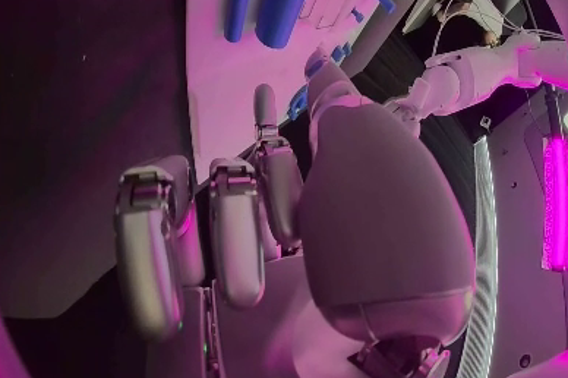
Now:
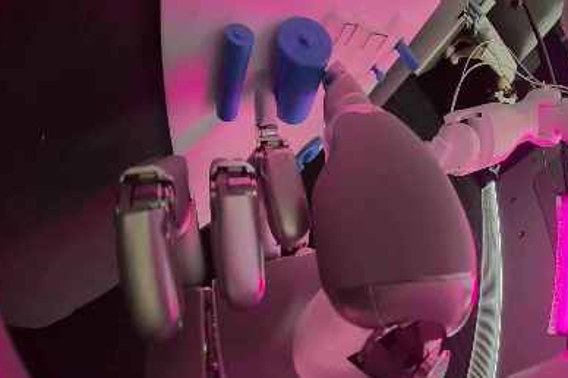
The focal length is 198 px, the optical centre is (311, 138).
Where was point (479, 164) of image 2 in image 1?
[461, 104]
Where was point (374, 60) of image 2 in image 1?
[352, 2]
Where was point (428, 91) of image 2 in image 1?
[412, 45]
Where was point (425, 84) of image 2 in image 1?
[410, 39]
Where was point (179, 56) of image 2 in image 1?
out of view
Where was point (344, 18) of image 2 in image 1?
out of view
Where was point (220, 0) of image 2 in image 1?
out of view
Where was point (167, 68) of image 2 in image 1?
out of view
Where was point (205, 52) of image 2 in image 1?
out of view
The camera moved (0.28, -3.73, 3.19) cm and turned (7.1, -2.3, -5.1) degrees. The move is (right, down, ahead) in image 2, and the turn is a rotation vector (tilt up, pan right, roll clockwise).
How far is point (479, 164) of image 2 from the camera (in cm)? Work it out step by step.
In image 1: (461, 104)
Lens distortion: too large to triangulate
Depth ≈ 32.8 cm
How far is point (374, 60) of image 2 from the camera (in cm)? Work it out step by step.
In image 1: (352, 2)
Lens distortion: too large to triangulate
Depth ≈ 23.8 cm
